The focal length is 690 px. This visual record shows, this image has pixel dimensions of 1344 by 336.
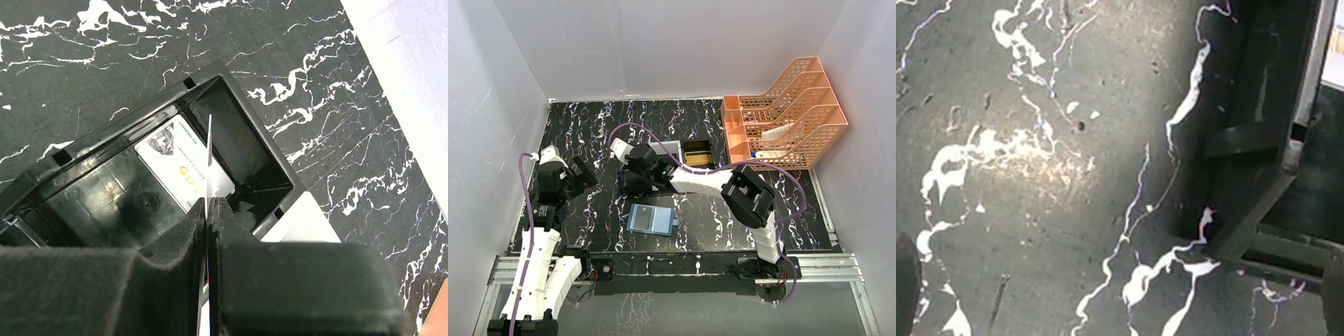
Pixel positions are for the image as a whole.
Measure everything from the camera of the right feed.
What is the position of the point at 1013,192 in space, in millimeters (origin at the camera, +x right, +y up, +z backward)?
(-49, -11, -317)

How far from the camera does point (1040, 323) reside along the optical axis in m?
0.317

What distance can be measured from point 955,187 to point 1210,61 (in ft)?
0.474

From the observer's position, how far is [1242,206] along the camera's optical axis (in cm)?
29.8

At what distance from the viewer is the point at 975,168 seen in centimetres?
31.2

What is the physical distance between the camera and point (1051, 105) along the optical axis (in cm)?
32.6

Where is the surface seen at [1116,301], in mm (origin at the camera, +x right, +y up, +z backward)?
(-2, -65, -330)

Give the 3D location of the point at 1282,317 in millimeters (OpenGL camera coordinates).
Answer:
(86, -79, -361)

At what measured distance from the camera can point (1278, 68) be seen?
1.019 ft

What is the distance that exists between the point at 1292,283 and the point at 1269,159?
0.338ft

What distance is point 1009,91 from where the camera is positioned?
0.319m

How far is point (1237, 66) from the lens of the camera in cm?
36.0

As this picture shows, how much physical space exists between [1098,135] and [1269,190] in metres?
0.091

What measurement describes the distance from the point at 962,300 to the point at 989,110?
8.7 centimetres

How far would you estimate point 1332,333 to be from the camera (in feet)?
0.463

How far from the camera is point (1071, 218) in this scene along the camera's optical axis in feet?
1.067

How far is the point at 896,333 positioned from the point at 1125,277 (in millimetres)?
202
